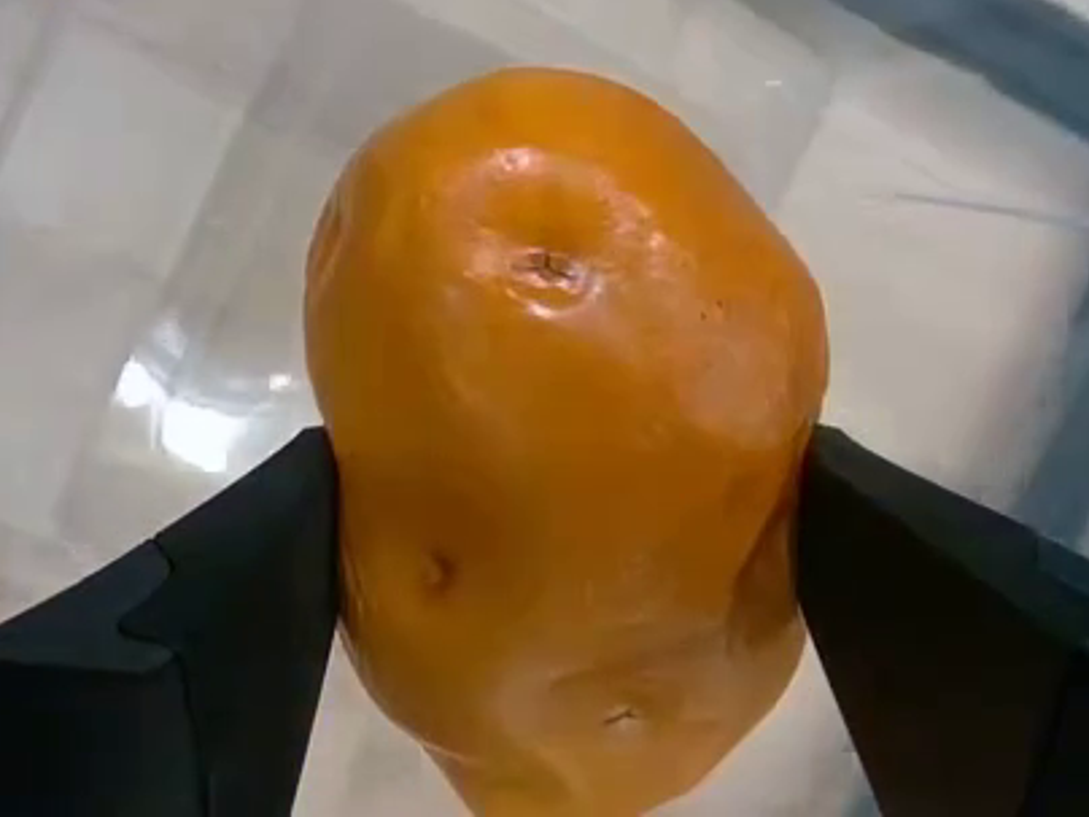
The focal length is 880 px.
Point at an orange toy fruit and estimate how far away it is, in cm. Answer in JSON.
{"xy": [564, 314], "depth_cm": 8.6}
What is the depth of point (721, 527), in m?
0.091
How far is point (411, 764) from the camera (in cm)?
24.8
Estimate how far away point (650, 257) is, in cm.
8.8
